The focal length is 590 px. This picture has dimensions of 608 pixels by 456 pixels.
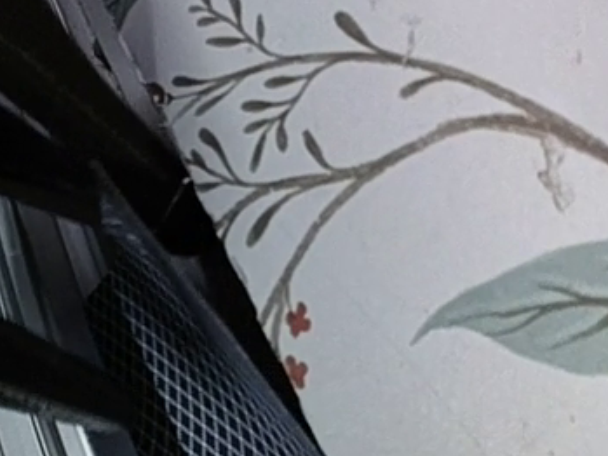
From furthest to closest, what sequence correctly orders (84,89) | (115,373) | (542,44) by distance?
(115,373), (84,89), (542,44)

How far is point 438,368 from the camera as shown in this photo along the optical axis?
6.7 centimetres

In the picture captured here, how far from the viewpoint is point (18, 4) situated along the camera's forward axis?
0.083m

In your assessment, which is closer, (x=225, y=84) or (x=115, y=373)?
(x=225, y=84)

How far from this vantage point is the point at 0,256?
13.2 cm

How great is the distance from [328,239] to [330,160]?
0.010 metres

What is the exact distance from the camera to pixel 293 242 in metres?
0.081

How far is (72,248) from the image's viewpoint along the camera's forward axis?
125mm

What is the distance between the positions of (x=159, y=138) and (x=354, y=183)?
0.039m

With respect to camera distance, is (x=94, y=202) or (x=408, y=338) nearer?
(x=408, y=338)

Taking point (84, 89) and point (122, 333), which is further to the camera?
point (122, 333)

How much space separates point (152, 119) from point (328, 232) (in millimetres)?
43

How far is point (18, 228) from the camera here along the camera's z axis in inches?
5.02

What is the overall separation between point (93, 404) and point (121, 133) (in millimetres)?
46

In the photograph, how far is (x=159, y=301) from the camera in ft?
0.373

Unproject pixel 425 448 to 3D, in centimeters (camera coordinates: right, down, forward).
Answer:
(1.5, 2.6, 6.7)

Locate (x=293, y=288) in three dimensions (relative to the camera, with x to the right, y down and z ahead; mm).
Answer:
(-1, 8, 81)

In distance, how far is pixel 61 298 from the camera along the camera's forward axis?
0.119m

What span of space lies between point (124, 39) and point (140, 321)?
56 mm

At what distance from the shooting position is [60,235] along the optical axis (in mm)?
127

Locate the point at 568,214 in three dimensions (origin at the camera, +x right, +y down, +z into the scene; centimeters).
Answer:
(2.9, -0.2, 6.0)

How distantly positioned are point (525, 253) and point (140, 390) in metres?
0.080

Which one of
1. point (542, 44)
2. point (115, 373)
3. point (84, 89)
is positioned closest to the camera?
point (542, 44)
